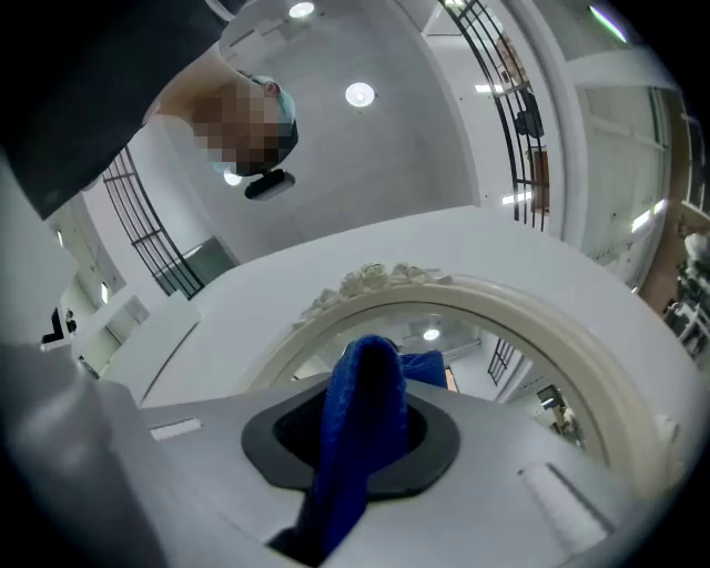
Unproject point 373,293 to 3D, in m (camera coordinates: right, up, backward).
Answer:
(0.036, -0.010, -0.312)

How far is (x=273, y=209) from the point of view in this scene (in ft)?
11.707

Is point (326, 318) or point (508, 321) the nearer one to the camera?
point (508, 321)

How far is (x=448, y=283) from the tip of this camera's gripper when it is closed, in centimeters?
21.5

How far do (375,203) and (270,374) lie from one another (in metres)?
3.978

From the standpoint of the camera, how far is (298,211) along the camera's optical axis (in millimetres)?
3667

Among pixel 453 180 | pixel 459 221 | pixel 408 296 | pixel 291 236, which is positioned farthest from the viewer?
pixel 291 236

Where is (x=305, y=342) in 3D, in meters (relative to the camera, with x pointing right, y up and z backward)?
(-0.093, -0.103, -0.305)

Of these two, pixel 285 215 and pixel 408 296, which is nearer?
pixel 408 296

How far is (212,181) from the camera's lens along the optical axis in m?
2.856

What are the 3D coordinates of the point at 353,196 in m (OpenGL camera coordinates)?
(-0.022, 2.062, -3.513)

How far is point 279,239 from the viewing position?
4.019 metres

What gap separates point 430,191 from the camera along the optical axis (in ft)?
10.981

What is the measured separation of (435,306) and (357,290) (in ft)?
0.477

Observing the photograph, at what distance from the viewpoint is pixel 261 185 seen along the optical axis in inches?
10.72

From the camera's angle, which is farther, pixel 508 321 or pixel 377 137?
pixel 377 137

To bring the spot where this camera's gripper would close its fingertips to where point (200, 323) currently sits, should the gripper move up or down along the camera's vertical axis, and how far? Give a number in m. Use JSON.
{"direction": "down", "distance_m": 0.168}

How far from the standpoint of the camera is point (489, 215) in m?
0.478

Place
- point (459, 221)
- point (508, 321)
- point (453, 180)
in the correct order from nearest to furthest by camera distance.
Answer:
point (508, 321)
point (459, 221)
point (453, 180)

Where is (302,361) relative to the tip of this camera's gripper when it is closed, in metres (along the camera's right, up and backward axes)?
(-0.096, -0.091, -0.203)

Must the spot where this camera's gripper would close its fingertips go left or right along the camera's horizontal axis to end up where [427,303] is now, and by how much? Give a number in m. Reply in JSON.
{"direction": "right", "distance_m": 0.133}

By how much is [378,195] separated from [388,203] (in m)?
0.294

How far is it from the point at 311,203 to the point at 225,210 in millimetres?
2198

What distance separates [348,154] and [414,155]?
139.1cm

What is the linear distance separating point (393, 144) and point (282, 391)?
13.638ft

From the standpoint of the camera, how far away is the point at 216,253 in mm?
3514

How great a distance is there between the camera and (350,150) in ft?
9.535
